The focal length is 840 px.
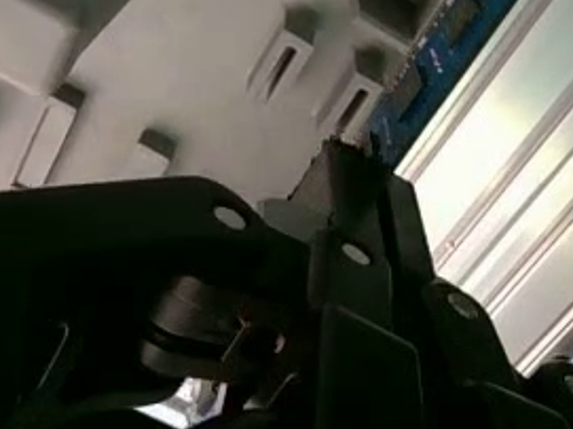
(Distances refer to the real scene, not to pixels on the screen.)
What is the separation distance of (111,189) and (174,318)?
0.02 meters

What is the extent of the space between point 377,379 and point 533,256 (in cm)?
35.6

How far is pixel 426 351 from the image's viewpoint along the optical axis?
0.12 m

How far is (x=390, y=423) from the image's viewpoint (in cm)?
8.7

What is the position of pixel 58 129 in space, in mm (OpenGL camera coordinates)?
(-106, 39, -394)

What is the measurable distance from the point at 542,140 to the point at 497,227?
0.05 metres

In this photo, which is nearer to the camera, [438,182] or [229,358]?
[229,358]

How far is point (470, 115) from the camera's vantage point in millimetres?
395

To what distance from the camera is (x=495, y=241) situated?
1.397ft

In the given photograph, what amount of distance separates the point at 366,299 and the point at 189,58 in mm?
287

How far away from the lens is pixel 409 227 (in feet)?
0.48

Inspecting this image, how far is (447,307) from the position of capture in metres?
0.13

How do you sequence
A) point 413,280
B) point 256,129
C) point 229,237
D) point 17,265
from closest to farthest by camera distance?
point 17,265 < point 229,237 < point 413,280 < point 256,129

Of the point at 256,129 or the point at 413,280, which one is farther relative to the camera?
the point at 256,129

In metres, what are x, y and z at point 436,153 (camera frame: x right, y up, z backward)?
(0.072, 0.029, -0.405)

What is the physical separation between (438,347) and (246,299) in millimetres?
28

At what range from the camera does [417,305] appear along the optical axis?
0.417 feet

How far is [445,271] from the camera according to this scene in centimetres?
43.7

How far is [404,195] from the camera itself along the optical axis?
156mm

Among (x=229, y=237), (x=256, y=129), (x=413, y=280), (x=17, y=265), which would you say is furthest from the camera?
(x=256, y=129)

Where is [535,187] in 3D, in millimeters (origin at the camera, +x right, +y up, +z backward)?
(122, 13, -410)

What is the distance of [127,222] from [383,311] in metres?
0.04

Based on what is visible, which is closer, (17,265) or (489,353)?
(17,265)
